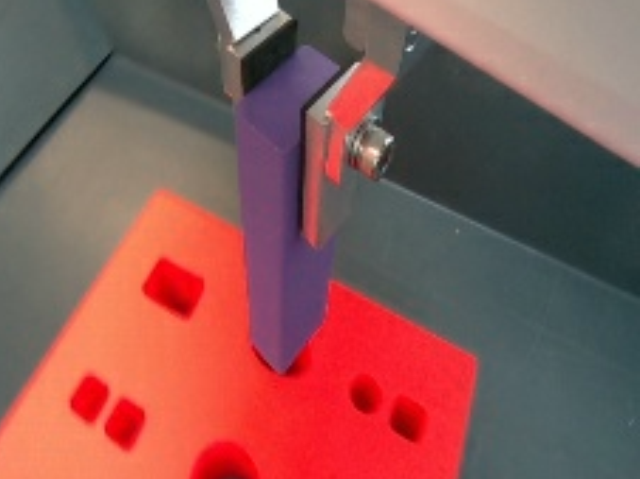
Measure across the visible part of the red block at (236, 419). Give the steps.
Actual size ~ 25.6 cm
Edges: (7, 419), (468, 419)
Apparent size = 468 - 7 = 461 px
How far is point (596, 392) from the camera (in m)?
0.31
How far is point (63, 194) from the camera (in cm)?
37.8
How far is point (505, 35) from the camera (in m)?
0.07
